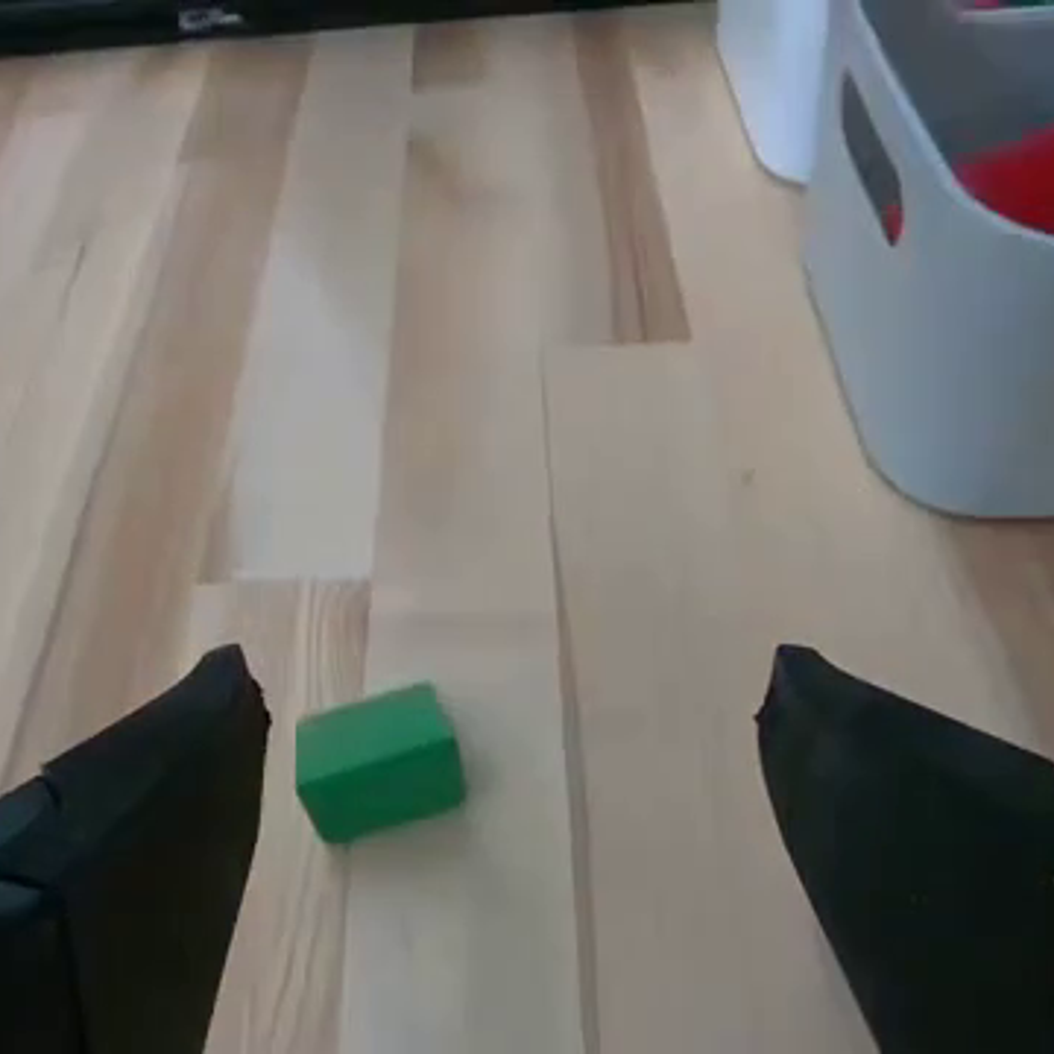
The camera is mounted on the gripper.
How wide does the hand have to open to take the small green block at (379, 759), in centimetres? approximately 3.1cm
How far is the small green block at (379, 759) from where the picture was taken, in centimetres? approximately 17.8cm
